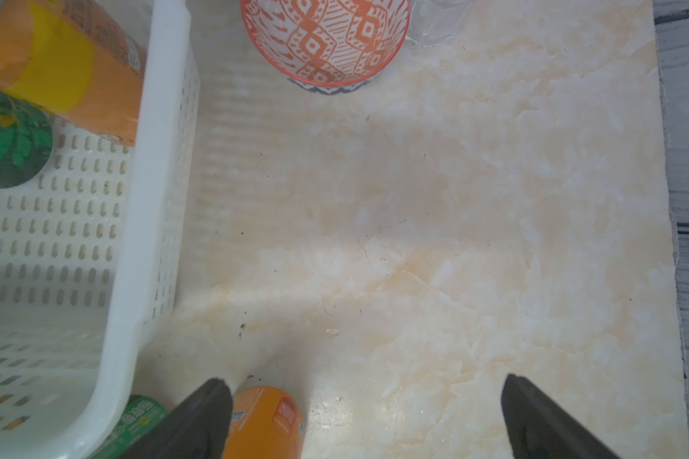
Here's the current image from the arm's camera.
left or right the orange can at x=47, y=49	left
sideways move to the white basket at x=73, y=236	22.4cm to the left
gripper-frame up/down to the orange can at x=47, y=49	9.3cm up
